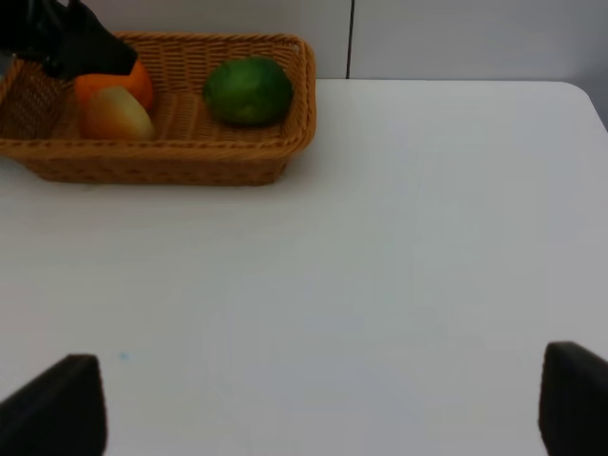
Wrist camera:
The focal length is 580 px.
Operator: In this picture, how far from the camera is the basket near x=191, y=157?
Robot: 48.1 centimeters
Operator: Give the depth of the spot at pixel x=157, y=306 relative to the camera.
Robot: 45.2 centimeters
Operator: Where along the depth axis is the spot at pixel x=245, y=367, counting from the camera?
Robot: 41.7 centimeters
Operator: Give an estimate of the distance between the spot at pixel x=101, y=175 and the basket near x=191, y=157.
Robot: 10.1 centimeters
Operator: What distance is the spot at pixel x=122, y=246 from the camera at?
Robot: 49.2 centimeters
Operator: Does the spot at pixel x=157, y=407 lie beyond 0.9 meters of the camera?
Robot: no
